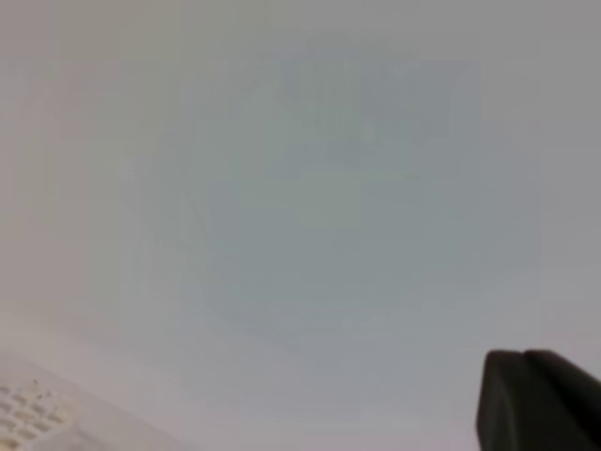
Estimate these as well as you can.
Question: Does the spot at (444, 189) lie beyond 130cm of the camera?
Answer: No.

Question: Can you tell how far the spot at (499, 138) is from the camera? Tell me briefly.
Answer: Estimated at 50.6cm.

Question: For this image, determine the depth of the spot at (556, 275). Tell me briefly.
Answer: Depth: 52.8cm.

